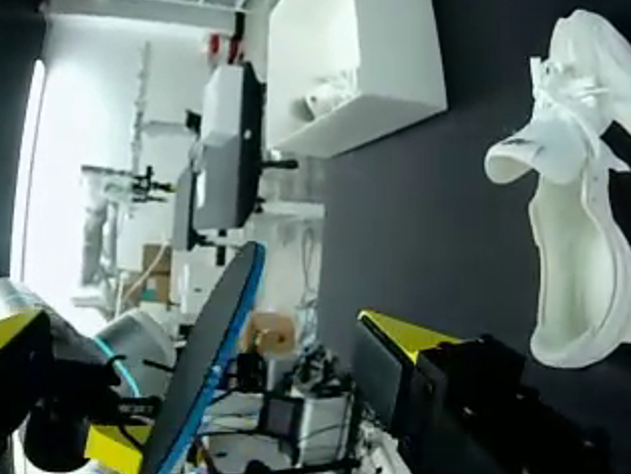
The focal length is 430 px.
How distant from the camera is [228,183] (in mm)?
1806

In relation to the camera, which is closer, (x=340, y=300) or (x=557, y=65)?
(x=557, y=65)

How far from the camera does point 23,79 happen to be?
3.700 meters

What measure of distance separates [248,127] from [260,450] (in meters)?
1.851

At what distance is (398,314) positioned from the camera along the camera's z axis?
2.094 feet

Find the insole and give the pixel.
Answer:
(197, 378)

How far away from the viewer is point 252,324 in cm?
300.7

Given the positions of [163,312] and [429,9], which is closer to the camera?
[429,9]

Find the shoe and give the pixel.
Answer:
(585, 197)

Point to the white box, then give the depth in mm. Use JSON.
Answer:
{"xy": [364, 35], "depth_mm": 482}

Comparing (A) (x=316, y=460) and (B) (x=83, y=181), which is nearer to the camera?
(B) (x=83, y=181)

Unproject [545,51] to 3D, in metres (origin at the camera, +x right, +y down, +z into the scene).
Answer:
(0.261, -0.179, 0.380)

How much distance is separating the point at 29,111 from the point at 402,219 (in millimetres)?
4700

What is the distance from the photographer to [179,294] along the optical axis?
3998 millimetres

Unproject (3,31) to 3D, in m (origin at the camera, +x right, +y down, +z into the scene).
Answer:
(-3.551, -2.351, 3.515)

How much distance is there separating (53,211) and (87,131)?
99.5 cm

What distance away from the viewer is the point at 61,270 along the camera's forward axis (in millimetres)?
4023

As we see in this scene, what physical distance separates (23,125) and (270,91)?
170.16 inches

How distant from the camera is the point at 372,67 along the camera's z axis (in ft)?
1.595

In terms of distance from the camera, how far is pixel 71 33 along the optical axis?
398.3 cm
